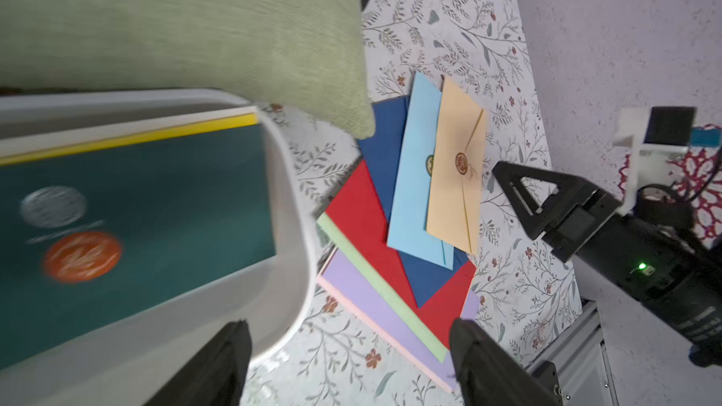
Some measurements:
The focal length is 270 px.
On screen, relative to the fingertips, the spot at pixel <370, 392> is lower.
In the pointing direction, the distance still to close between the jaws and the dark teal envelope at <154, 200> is 3 inches.
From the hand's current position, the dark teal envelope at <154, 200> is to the left.
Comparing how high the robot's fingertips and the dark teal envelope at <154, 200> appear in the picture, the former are lower.
